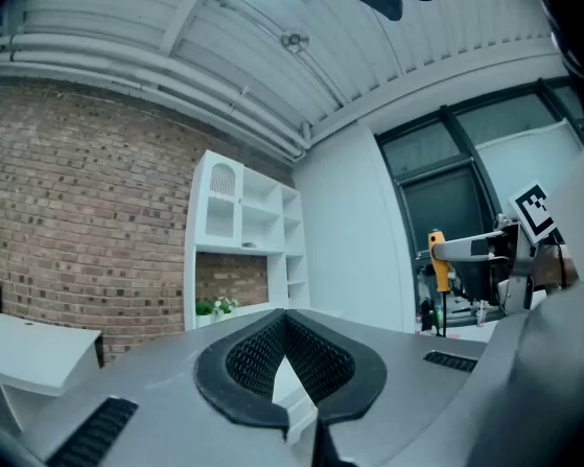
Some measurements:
Operator: Going by depth from the camera, is the surface at column 241, row 135 the nearer one relative to the surface at column 285, row 352? (yes/no)
Robot: no
Operator: Let me know the depth of the surface at column 290, row 152. Report lengths in m.
Robot: 1.84 metres
Operator: Nearer to camera: the surface at column 280, row 160, or the surface at column 417, row 289?
Robot: the surface at column 417, row 289
Operator: Which one is farther, camera-wise: the surface at column 250, row 132 or the surface at column 411, row 303?
Robot: the surface at column 250, row 132
Operator: how far apart the surface at column 290, row 152 and the surface at column 280, row 160
Report lengths in m.
Robot: 0.27 metres
